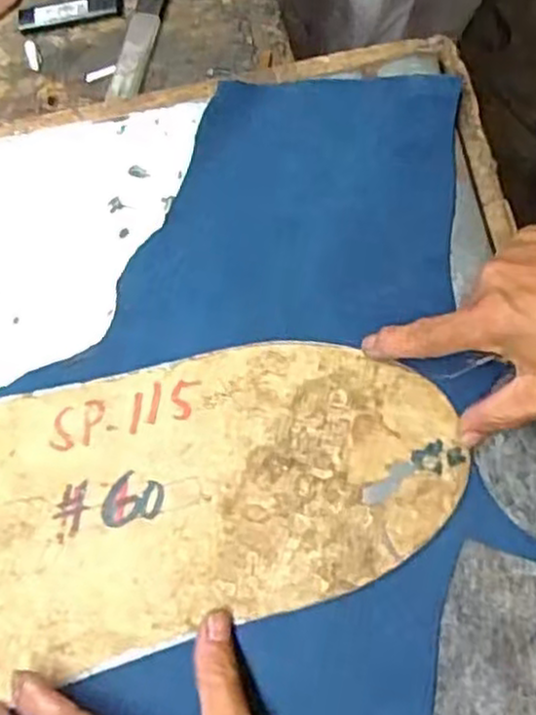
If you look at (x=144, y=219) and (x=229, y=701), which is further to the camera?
(x=144, y=219)

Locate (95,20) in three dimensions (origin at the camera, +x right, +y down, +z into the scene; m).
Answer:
(-0.137, -0.267, 0.544)

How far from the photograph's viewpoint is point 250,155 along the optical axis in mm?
479

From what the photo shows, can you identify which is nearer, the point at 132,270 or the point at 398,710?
the point at 398,710

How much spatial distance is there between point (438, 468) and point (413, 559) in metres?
0.049

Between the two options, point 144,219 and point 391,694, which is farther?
point 144,219

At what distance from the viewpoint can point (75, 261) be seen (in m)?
0.480

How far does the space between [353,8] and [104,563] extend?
0.766 meters

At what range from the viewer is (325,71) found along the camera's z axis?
48.8 cm

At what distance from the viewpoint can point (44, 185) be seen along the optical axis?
1.606 feet

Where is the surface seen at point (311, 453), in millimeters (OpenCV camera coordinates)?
(25, 50, 441)

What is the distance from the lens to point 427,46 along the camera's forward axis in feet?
1.597

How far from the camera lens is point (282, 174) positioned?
480 millimetres

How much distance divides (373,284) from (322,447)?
105mm

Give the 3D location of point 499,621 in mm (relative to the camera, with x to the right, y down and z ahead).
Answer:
(121, 132, 423)

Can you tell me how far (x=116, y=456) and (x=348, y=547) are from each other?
140 mm

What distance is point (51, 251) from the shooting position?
481 millimetres

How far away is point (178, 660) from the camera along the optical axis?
423mm

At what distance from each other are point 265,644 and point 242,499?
0.237 ft

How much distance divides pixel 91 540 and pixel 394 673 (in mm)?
176

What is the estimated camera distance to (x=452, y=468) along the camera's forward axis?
433 mm
